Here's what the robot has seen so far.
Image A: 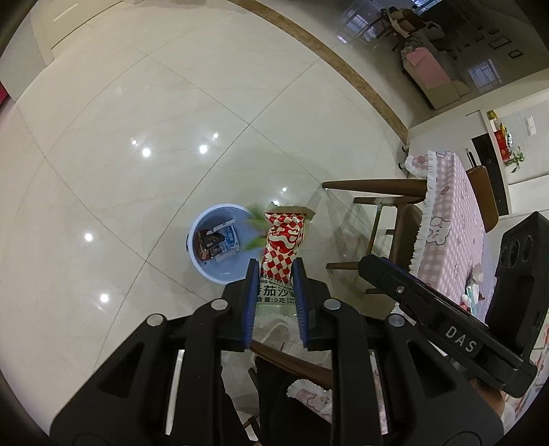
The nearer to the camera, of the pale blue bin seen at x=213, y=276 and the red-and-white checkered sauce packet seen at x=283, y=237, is the red-and-white checkered sauce packet.
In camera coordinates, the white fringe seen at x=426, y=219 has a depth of 43.0 centimeters.
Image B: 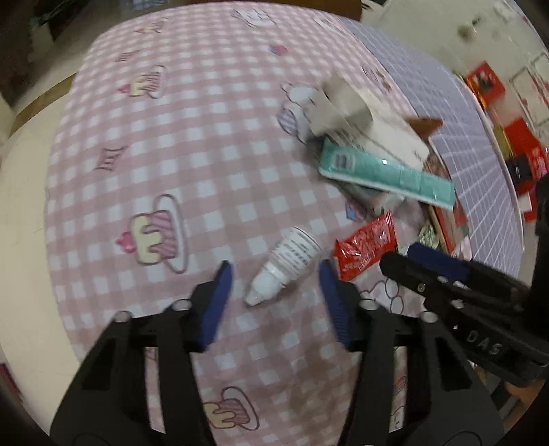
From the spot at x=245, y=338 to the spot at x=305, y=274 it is 6.2 centimeters.
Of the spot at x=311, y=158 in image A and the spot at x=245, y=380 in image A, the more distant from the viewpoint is the spot at x=311, y=158 in image A.
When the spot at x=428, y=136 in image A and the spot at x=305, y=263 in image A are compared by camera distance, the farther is the spot at x=428, y=136 in image A.
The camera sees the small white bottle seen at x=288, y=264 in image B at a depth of 13.3 centimeters.
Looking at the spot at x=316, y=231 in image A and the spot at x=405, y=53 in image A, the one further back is the spot at x=405, y=53 in image A.
